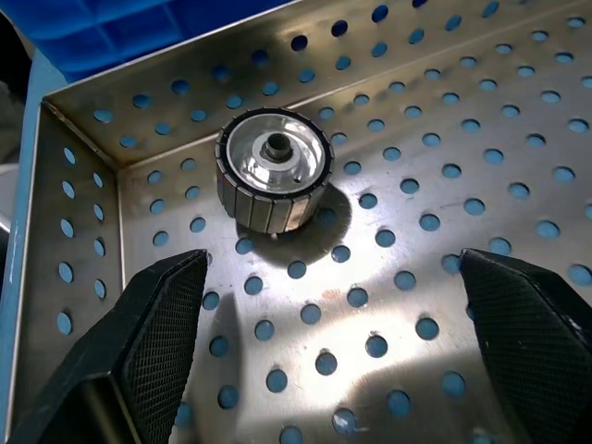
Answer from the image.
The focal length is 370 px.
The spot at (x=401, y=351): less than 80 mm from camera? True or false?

False

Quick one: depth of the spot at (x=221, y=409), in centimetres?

About 9.9 cm

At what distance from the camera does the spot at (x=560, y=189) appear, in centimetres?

About 11.2 cm

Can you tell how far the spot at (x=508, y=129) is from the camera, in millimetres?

About 125 mm

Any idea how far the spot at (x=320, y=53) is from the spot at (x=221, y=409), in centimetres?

About 12.3 cm

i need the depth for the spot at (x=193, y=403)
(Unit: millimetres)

About 101 mm

